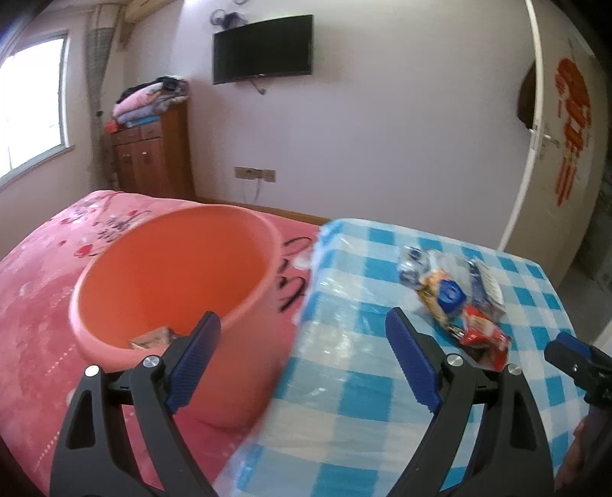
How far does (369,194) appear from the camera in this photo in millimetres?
1471

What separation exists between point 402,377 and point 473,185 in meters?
1.464

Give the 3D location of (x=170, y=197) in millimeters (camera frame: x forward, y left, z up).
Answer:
(1695, 1095, 435)

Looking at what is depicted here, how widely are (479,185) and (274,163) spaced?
1414 millimetres

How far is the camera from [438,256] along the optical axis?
0.384m

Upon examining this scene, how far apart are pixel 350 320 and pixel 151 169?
6.568ft

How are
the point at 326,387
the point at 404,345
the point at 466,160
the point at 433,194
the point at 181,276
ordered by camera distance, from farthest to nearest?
the point at 433,194 → the point at 466,160 → the point at 181,276 → the point at 326,387 → the point at 404,345

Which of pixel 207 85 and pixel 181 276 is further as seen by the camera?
pixel 207 85

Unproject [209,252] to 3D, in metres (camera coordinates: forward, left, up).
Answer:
(0.288, 0.120, -0.003)

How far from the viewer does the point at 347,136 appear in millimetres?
1312

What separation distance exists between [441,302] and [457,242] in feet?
0.825

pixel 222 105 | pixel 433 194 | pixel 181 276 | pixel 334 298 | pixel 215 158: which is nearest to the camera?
pixel 181 276

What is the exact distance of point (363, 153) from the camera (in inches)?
52.75

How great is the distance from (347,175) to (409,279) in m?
1.226

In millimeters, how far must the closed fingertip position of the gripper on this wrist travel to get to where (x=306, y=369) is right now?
148

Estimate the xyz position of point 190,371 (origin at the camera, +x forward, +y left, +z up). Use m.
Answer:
(0.073, 0.042, -0.046)

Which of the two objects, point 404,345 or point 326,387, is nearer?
point 404,345

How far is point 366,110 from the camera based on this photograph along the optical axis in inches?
46.46

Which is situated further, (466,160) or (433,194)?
(433,194)

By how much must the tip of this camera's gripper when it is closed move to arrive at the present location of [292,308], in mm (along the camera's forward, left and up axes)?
(314, 18, -80)

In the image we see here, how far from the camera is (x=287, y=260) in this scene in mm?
568

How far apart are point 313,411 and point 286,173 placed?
5.134 feet

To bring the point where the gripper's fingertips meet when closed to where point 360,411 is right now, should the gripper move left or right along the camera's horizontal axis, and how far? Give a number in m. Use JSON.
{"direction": "right", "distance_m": 0.061}

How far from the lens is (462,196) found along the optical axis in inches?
48.56

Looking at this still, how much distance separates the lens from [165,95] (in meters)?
1.210

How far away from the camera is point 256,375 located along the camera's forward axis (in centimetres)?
18.8

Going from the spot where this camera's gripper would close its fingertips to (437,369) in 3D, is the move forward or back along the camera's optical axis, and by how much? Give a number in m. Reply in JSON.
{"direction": "back", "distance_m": 0.066}
